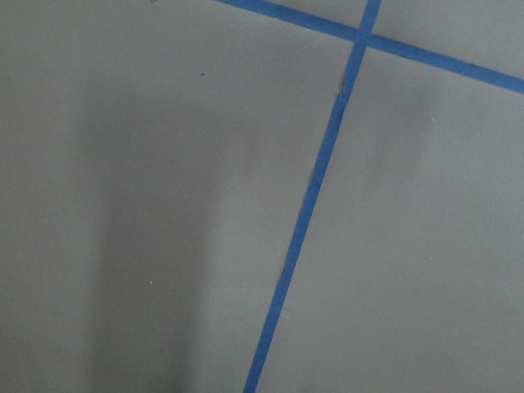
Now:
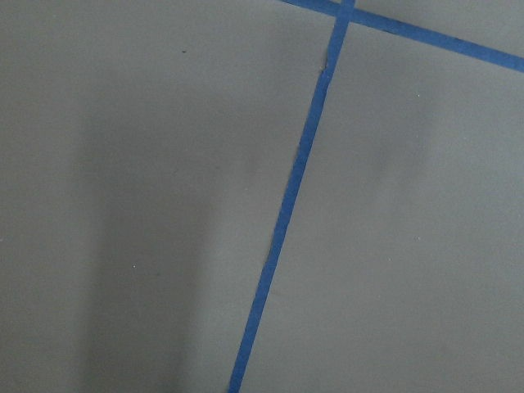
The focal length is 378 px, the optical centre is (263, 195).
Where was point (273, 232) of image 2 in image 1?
[288, 250]
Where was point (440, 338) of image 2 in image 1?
[448, 354]
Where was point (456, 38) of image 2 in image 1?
[471, 63]
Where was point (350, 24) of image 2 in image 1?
[368, 49]
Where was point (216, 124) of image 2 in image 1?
[234, 145]
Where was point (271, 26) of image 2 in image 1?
[289, 50]
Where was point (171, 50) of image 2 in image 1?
[190, 72]
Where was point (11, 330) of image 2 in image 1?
[31, 341]
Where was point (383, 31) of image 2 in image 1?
[400, 56]
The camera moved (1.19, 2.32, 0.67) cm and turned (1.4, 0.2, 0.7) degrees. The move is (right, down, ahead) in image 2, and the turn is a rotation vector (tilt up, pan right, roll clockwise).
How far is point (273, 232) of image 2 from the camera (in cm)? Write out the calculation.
In image 1: (288, 250)
Lens distortion: small
Corrected for the turn = (288, 250) rotated by (-1.4, -0.2, -0.7) degrees = (287, 259)
Disparity in y = 259 - 232 = 27 px
Pixels from centre = 259 - 195 = 64 px
Depth = (focal length × move down - pixels from centre × move ahead) / disparity = (378 × 2.32 - 64 × 0.67) / 27 = (876.96 - 42.88) / 27 = 834.08 / 27 = 30.9 cm
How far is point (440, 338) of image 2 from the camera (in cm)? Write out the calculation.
In image 1: (448, 354)
Lens distortion: small
Corrected for the turn = (448, 354) rotated by (-1.4, -0.2, -0.7) degrees = (450, 362)
Disparity in y = 362 - 338 = 24 px
Pixels from centre = 362 - 195 = 167 px
Depth = (focal length × move down - pixels from centre × move ahead) / disparity = (378 × 2.32 - 167 × 0.67) / 24 = (876.96 - 111.89) / 24 = 765.07 / 24 = 31.9 cm
